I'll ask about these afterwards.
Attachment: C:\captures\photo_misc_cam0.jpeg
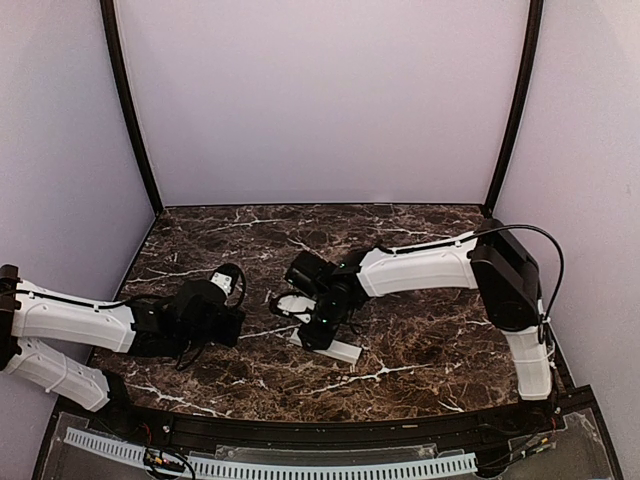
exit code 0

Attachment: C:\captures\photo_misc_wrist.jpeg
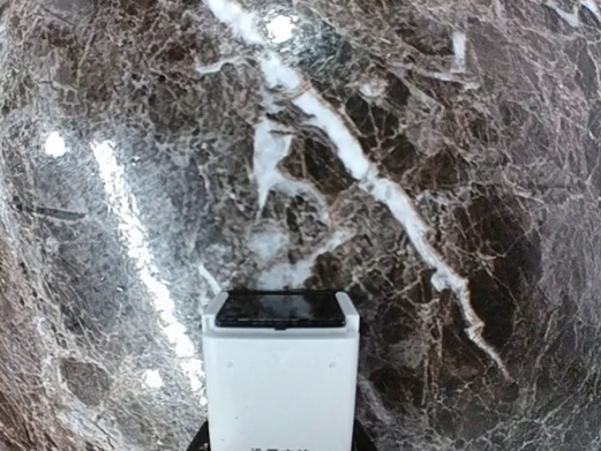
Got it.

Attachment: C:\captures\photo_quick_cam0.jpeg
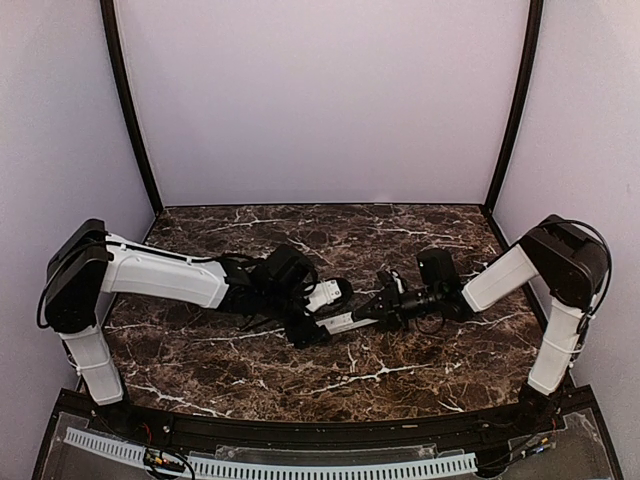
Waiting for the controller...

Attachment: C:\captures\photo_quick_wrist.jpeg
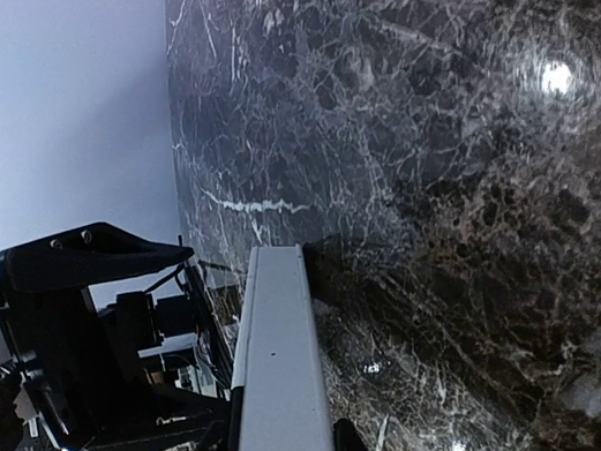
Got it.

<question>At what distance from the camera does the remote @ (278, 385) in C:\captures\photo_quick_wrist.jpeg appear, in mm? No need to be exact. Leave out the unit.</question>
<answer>95</answer>
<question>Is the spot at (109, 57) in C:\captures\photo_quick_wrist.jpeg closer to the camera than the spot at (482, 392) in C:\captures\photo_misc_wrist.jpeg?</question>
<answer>No.</answer>
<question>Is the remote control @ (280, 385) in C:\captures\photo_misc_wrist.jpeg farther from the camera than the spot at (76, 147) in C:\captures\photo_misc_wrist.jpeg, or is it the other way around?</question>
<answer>spot at (76, 147) in C:\captures\photo_misc_wrist.jpeg</answer>
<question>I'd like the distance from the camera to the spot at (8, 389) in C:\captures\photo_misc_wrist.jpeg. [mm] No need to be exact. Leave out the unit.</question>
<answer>98</answer>
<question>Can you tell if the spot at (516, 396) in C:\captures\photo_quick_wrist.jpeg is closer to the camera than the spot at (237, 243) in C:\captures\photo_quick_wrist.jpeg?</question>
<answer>Yes.</answer>
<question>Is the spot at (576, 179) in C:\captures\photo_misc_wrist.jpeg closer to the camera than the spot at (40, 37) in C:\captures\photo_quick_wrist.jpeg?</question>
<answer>Yes.</answer>
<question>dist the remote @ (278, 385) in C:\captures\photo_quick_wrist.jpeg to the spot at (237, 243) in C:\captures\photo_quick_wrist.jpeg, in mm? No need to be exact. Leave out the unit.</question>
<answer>229</answer>
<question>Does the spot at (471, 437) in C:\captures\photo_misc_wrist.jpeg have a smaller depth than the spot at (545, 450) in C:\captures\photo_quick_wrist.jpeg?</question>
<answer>No.</answer>
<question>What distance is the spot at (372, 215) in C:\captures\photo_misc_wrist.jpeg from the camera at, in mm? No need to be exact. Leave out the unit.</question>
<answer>92</answer>
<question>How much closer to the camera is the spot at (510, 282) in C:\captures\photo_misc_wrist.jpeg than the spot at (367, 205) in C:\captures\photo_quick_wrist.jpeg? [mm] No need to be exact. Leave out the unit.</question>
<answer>43</answer>
